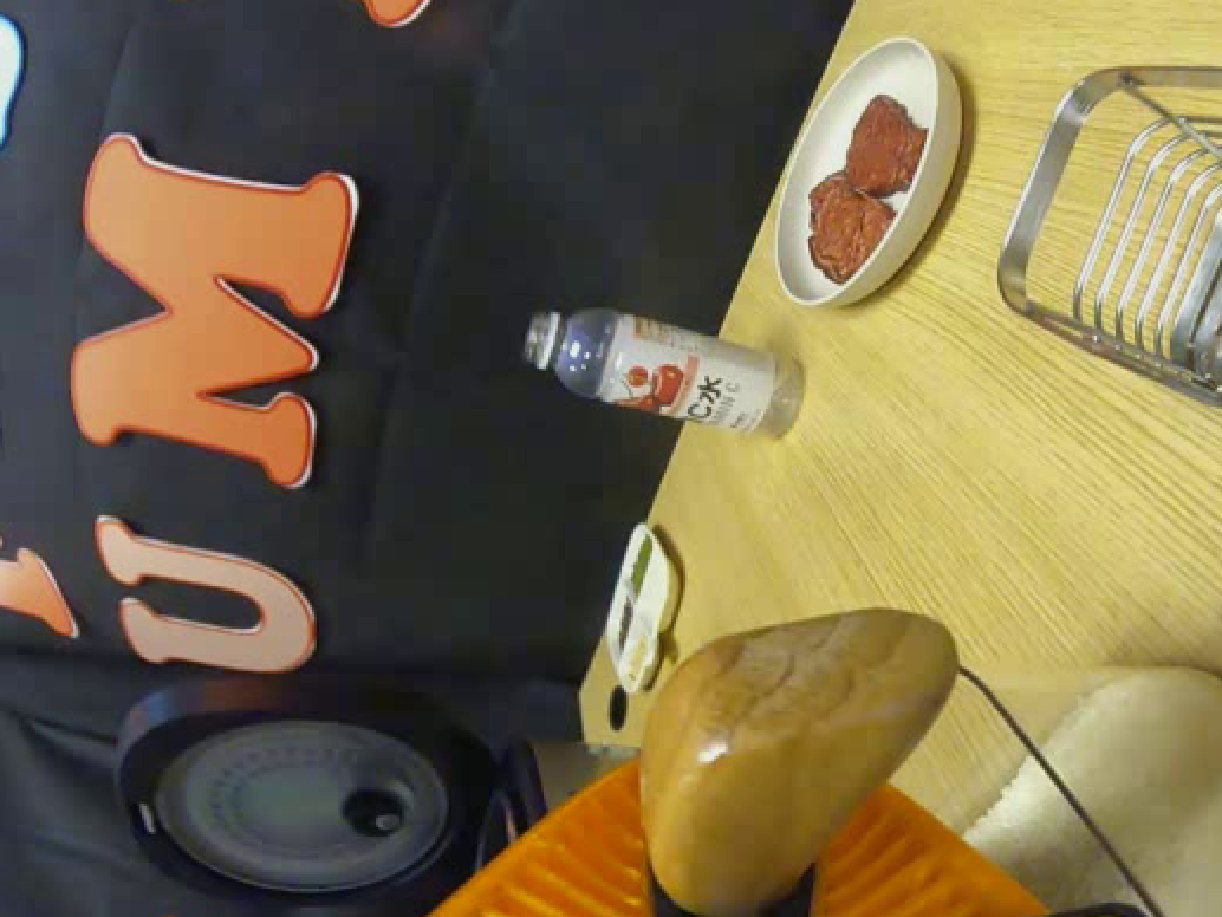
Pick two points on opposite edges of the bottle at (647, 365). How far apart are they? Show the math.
Physical size ≈ 18.7 cm
Opposite edges: (529, 338), (798, 401)
Apparent size = √((798 − 529)² + (401 − 338)²) = 276 px
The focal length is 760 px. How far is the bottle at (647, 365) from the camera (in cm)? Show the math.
Distance from the camera = focal length × physical size / apparent size = 760 × 18.7 / 276 = 51.5 cm
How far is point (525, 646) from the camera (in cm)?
88.1
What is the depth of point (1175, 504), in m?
0.220
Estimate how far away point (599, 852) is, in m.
0.093
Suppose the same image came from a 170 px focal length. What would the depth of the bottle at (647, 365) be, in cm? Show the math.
Distance from the camera = focal length × physical size / apparent size = 170 × 18.7 / 276 = 11.5 cm
